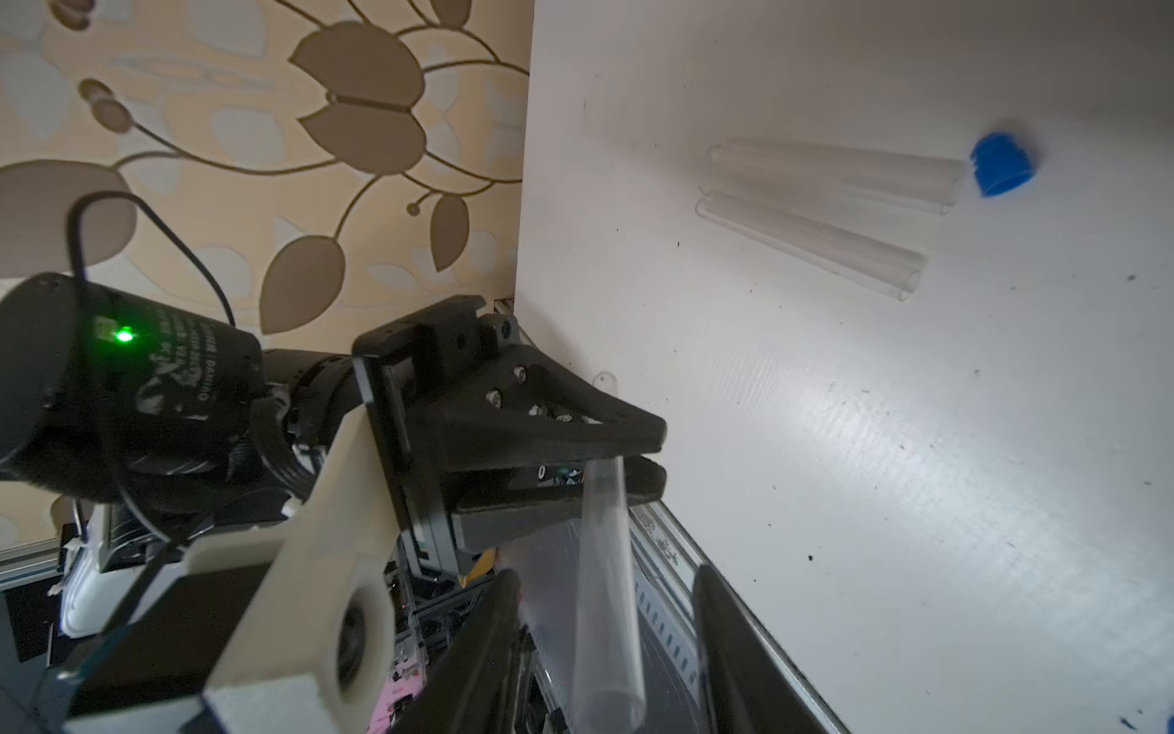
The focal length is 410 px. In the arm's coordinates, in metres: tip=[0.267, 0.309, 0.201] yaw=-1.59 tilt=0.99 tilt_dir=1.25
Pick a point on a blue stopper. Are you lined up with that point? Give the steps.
Blue stopper: pixel (1004, 169)
Where the gripper would land, going straight down: (926, 423)
Gap right in the picture ≈ 0.013 m
Gap up in the picture ≈ 0.104 m
Picture right, in the arm's axes = (cos(yaw), sin(yaw)) = (cos(-1.59), sin(-1.59)) = (-0.019, -1.000)
Picture up, in the arm's axes = (-sin(yaw), cos(yaw)) = (1.000, -0.019)
Move = gap right * picture right + gap up * picture up = 0.013 * (-0.019, -1.000) + 0.104 * (1.000, -0.019) = (0.104, -0.015) m
Goal = tip + move = (0.267, 0.309) + (0.104, -0.015) = (0.371, 0.294) m
Distance to move = sqrt(0.104^2 + (-0.015)^2) = 0.105 m
Lined up (within 0.02 m)? 0.105 >= 0.02, so no
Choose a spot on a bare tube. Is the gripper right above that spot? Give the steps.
Bare tube: pixel (882, 266)
Where the gripper would land, going straight down: (926, 423)
Gap right in the picture ≈ -0.028 m
Gap up in the picture ≈ 0.069 m
Picture right, in the arm's axes = (cos(yaw), sin(yaw)) = (cos(-1.59), sin(-1.59)) = (-0.019, -1.000)
Picture up, in the arm's axes = (-sin(yaw), cos(yaw)) = (1.000, -0.019)
Move = gap right * picture right + gap up * picture up = -0.028 * (-0.019, -1.000) + 0.069 * (1.000, -0.019) = (0.070, 0.027) m
Goal = tip + move = (0.267, 0.309) + (0.070, 0.027) = (0.337, 0.336) m
Distance to move = sqrt(0.070^2 + 0.027^2) = 0.075 m
Lined up (within 0.02 m)? 0.075 >= 0.02, so no
